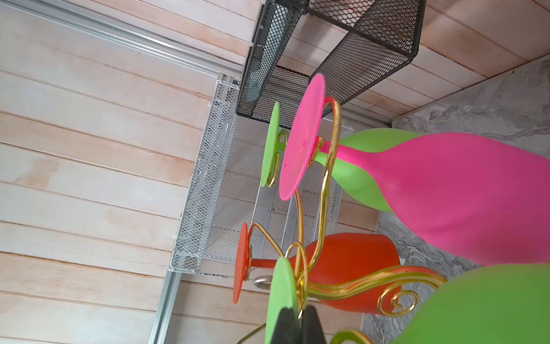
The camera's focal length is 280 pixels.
Q1. Which object has the greater depth, pixel x=5, y=252 or pixel x=529, y=135?
A1. pixel x=5, y=252

Q2. Need depth of pixel x=133, y=88 from the camera. Measure in millimeters. No need to be exact. Just the number.
A2. 635

Q3. How far does the camera sit from pixel x=527, y=21 in millimeters? No need to be exact. Just the number.
A3. 333

Q4. Camera distance of pixel x=285, y=337 in millimeters? No need to be exact. Just the number.
A4. 78

Q5. the depth at pixel x=16, y=200 in millimeters? No need to be exact. Just the number.
A5. 589

Q6. distance from camera to pixel x=464, y=62 in millimeters? No need to be exact. Just the number.
A6. 440

Q7. What is the Euclidean distance between pixel x=285, y=337 and pixel x=527, y=21 in millimeters? No need to be exact. Just the number.
A7. 471

